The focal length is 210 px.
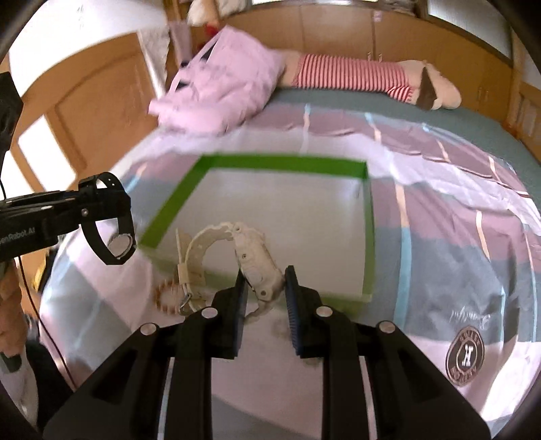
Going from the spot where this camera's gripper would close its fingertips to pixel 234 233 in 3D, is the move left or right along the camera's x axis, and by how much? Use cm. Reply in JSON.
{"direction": "left", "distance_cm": 2.0}

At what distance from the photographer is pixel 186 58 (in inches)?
25.29

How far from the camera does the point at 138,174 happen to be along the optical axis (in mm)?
481

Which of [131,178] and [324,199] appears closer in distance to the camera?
[324,199]

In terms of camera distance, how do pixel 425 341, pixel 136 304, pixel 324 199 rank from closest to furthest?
pixel 425 341 → pixel 136 304 → pixel 324 199

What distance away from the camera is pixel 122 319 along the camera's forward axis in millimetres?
234

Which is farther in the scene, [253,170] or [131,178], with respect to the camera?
[131,178]

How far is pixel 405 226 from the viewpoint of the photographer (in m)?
0.26

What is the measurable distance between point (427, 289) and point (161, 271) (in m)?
0.37

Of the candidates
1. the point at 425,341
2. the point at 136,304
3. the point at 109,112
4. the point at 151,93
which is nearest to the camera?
the point at 425,341

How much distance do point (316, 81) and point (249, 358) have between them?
3.223 feet

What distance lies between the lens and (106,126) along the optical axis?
0.47 m

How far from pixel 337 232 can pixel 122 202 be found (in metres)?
0.26

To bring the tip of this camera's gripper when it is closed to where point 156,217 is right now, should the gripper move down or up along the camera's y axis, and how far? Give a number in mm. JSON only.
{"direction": "up", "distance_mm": 42}

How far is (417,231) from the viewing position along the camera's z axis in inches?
10.13

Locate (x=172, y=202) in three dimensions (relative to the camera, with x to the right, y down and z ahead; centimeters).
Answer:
(-14.4, -2.7, 29.3)

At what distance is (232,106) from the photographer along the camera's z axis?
55.2 centimetres

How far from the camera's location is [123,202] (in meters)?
0.13

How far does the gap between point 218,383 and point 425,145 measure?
0.65m

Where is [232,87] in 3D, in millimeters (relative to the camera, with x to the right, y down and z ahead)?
(-111, -426, 566)

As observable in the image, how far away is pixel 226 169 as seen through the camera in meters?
0.36

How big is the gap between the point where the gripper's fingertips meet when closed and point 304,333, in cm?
6.3

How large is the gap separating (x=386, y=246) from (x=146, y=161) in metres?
0.65

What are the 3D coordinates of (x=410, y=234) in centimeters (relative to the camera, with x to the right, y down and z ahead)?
(21.0, 2.0, 25.4)

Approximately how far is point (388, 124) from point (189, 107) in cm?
59.1

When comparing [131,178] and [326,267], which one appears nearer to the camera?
[326,267]

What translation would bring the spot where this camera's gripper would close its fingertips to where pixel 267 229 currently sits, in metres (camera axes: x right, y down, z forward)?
(-0.001, -0.024, 0.181)
